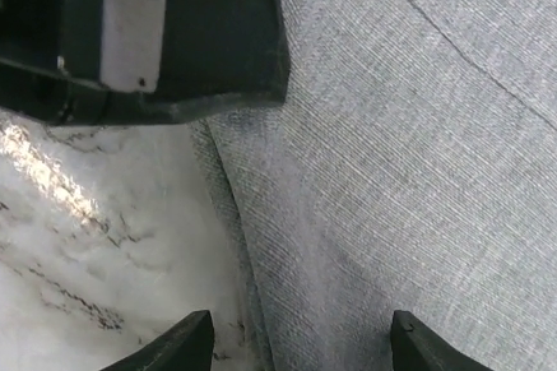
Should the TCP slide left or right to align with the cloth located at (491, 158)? Right.
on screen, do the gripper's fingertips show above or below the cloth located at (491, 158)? Below.
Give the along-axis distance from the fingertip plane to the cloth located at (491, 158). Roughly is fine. 2in.
